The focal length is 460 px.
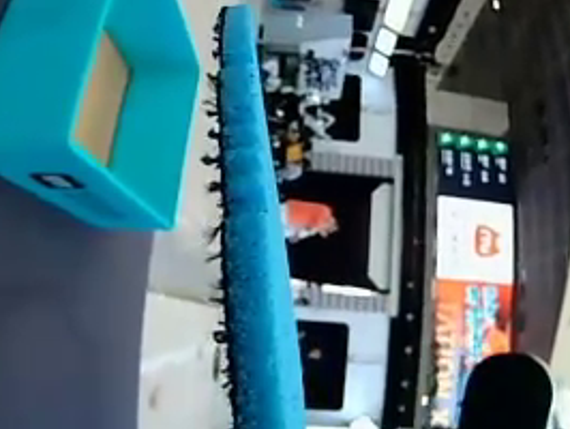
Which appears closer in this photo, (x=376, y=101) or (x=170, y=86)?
(x=170, y=86)

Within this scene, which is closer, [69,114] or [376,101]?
[69,114]

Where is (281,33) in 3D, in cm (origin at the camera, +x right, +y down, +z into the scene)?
(-6.7, -302.7, 713.8)

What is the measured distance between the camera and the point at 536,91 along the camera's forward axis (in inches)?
256.27

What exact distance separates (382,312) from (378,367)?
961 millimetres

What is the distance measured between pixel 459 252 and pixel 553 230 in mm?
1679

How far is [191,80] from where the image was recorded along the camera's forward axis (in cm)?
76.5

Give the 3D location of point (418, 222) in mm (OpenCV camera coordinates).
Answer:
(2254, 94, 7442)

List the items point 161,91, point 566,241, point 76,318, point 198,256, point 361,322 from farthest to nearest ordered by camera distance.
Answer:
point 361,322, point 566,241, point 198,256, point 161,91, point 76,318

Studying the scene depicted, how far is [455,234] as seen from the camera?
7.088m

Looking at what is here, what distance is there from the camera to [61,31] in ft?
1.239

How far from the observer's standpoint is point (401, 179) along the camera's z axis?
777.6 centimetres

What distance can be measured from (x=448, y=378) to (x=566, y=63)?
5348 mm

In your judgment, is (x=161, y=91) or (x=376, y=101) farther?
(x=376, y=101)

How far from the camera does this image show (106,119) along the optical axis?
0.700m

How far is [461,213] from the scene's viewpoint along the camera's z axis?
714.6 centimetres

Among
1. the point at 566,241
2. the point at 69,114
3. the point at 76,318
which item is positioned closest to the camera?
the point at 69,114

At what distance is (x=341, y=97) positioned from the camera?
8287 mm

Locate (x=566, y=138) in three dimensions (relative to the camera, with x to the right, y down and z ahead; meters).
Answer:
(4.089, -1.260, 5.694)

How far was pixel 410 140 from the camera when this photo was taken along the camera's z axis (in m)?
7.817

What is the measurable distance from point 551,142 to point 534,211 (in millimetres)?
1123

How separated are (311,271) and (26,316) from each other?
7448 millimetres

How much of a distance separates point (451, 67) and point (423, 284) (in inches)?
162.26
